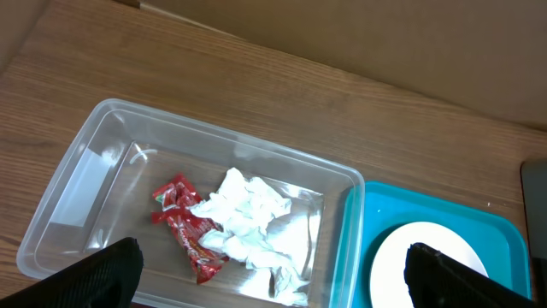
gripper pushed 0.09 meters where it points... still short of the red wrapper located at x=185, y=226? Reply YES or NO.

YES.

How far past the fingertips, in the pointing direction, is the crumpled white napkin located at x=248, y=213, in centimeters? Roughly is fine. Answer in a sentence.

Counting only the direction the gripper points, the crumpled white napkin located at x=248, y=213 is ahead of the jaw tips by 23 centimeters.

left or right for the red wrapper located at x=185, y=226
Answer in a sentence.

The red wrapper located at x=185, y=226 is positioned to the gripper's left.

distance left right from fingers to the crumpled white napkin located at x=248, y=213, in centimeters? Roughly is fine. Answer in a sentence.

I need to move sideways to line up with the crumpled white napkin located at x=248, y=213, and the move is 3 centimeters to the left.

